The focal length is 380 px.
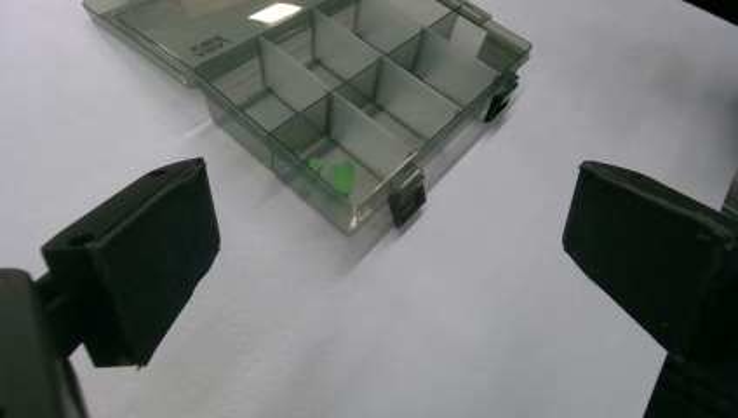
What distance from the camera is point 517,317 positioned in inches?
8.24

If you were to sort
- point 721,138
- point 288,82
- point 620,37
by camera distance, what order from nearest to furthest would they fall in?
point 288,82
point 721,138
point 620,37

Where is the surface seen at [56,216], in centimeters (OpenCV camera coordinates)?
(-16.8, 0.5, 20.1)

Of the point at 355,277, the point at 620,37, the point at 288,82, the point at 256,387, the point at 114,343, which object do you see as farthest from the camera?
the point at 620,37

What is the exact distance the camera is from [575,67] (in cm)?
33.7

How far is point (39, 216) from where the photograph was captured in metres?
0.20

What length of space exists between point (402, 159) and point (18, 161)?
8.70 inches

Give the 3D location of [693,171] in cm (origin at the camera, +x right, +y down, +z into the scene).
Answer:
(25.3, -2.8, 28.9)

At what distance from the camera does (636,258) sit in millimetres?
71

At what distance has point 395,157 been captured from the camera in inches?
8.56

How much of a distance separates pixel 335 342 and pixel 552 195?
0.18m

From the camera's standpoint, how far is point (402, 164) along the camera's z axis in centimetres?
20.0

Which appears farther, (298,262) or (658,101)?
(658,101)

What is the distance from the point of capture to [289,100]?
10.19 inches

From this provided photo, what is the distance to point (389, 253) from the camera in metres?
0.22

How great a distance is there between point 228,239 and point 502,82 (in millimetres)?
201

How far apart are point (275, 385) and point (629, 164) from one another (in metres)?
0.29

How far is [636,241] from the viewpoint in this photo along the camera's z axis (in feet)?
0.23

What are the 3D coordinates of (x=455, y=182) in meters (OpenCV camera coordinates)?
(0.059, -0.018, 0.251)

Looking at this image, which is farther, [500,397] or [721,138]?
[721,138]

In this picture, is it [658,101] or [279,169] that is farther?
[658,101]

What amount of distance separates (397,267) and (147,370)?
0.433 feet

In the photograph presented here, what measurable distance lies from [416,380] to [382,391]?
0.72 inches
